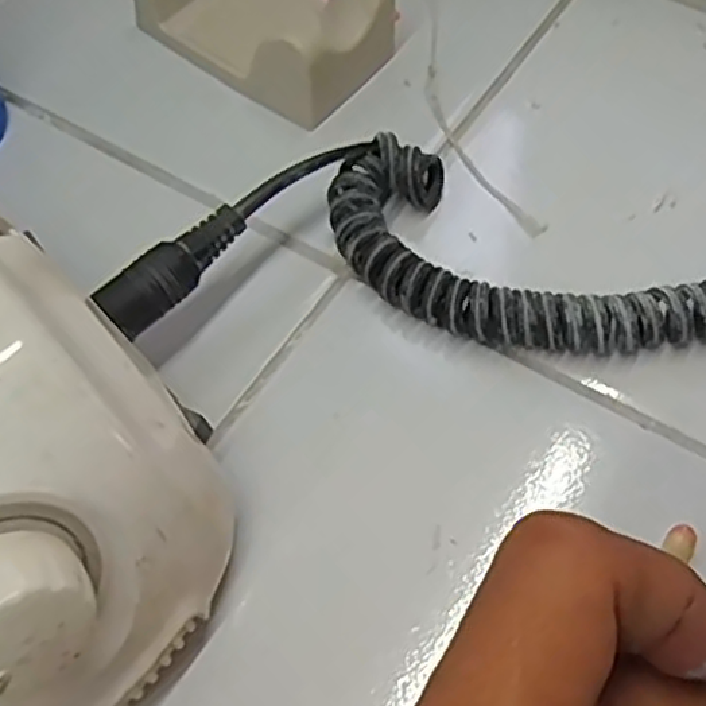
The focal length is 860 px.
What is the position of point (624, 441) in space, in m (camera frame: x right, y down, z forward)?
(0.073, 0.024, 0.228)

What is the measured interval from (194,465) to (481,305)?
90mm

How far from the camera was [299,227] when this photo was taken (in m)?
0.277

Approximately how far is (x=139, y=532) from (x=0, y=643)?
0.037m

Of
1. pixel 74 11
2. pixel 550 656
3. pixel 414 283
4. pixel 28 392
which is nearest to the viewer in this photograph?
pixel 550 656

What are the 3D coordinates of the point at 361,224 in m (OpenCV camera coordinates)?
(0.003, -0.038, 0.255)

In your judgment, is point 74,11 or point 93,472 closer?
point 93,472

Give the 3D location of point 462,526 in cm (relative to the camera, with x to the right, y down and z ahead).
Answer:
(2.9, 4.5, 22.2)

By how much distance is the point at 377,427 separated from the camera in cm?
23.7

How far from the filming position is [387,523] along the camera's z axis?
22.3cm

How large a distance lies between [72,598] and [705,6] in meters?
0.284

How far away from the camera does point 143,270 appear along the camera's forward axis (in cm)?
23.0

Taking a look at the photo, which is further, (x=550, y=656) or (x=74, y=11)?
(x=74, y=11)

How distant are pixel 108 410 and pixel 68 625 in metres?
0.045

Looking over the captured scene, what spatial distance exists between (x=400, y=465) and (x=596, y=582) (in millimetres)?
99

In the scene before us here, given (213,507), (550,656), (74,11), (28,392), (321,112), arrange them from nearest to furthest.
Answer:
(550,656), (28,392), (213,507), (321,112), (74,11)

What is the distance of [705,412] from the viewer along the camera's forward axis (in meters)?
0.230

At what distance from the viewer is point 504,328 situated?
235 mm

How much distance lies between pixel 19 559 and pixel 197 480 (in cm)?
4.8

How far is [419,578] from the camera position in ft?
0.710

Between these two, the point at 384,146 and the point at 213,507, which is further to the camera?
the point at 384,146

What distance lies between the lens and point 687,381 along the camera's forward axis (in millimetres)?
235

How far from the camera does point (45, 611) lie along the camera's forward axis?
0.155 metres
